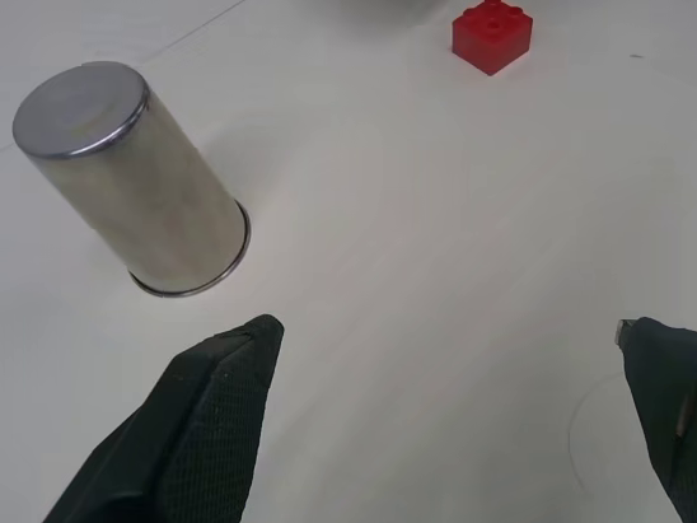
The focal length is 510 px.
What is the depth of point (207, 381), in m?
0.070
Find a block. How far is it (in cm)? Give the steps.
Position in the image: (492, 37)
Edges: (461, 14), (524, 54)
Size in the image = sqrt((524 - 461)^2 + (54 - 14)^2) = 75 px
True size ≈ 4.0 cm
Depth = focal length * true size / size in the image = 510 * 4.0 / 75 = 27.2 cm
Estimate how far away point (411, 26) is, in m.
0.301
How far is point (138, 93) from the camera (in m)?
0.169
